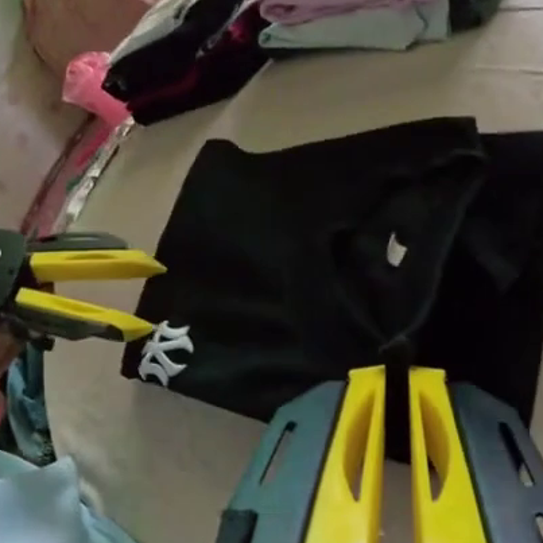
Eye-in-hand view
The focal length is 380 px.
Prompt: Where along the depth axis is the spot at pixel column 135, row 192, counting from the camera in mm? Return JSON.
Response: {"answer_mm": 895}

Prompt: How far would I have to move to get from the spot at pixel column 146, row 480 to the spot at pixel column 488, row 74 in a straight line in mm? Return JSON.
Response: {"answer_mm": 694}

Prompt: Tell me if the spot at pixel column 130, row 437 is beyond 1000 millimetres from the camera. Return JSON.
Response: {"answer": false}

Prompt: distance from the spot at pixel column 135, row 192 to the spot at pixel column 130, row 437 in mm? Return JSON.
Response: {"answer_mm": 579}

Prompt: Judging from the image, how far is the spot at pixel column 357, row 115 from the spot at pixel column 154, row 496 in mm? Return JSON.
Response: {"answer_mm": 573}

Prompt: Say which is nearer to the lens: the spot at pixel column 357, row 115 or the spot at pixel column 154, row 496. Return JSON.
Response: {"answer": "spot at pixel column 154, row 496"}

